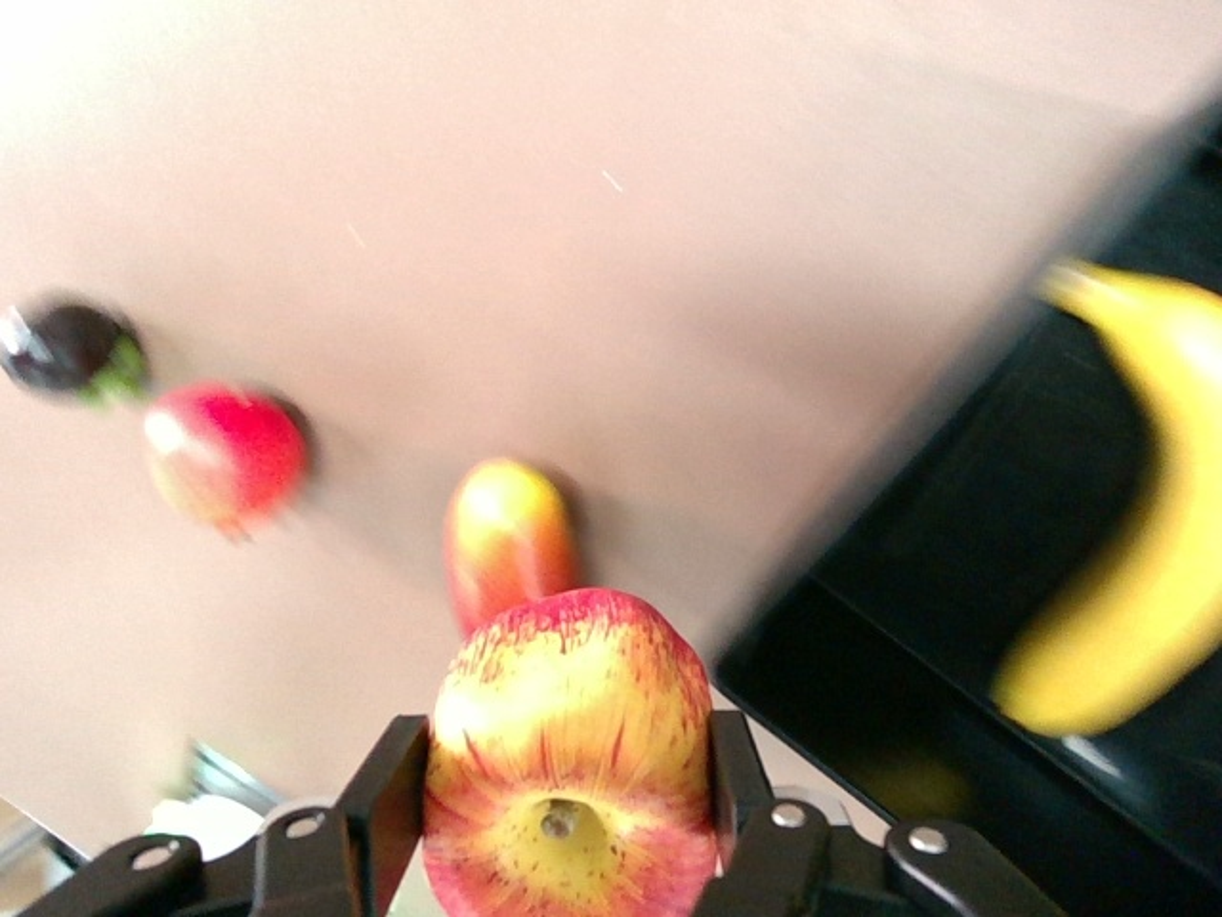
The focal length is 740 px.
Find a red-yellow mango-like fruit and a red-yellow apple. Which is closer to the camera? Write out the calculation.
Red-yellow mango-like fruit: pixel (510, 541), depth: about 35.4 cm
Red-yellow apple: pixel (568, 755), depth: about 14.6 cm
Depths: 14.6 < 35.4
Closer: red-yellow apple
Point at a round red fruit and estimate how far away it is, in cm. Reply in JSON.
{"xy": [226, 457], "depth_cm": 38.7}
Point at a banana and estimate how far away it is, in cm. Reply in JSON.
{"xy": [1146, 554], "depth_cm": 27.1}
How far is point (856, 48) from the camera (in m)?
0.27
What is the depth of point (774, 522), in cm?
34.9
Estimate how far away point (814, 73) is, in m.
0.28
